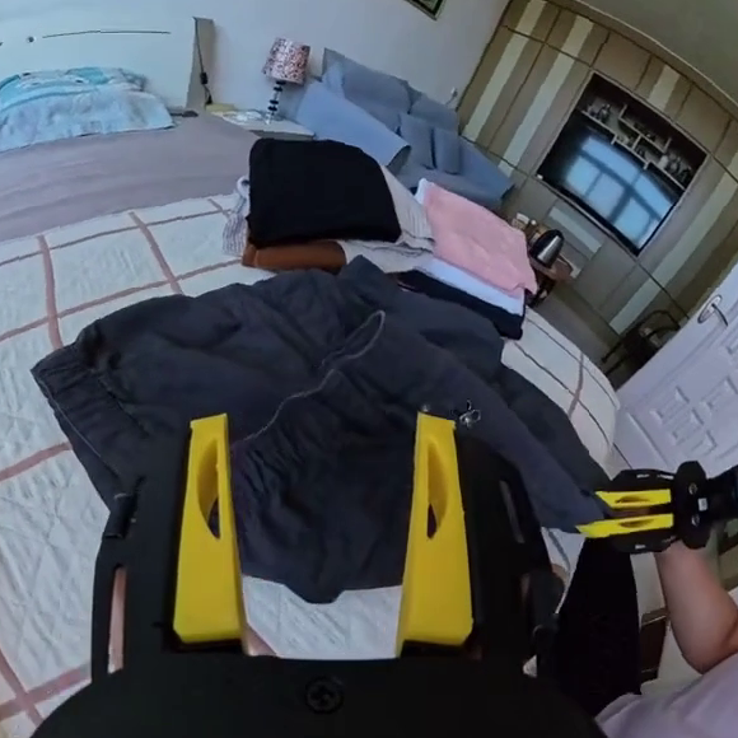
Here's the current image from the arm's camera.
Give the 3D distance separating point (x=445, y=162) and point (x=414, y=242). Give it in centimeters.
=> 292.3 centimeters
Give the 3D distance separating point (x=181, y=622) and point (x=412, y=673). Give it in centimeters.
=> 4.5 centimeters
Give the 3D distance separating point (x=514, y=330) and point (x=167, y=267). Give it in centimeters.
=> 71.1 centimeters
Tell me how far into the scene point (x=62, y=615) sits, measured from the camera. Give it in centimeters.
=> 16.5 centimeters
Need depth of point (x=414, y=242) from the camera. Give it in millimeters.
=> 673 millimeters
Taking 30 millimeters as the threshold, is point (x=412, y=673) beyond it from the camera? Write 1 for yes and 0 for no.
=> 1
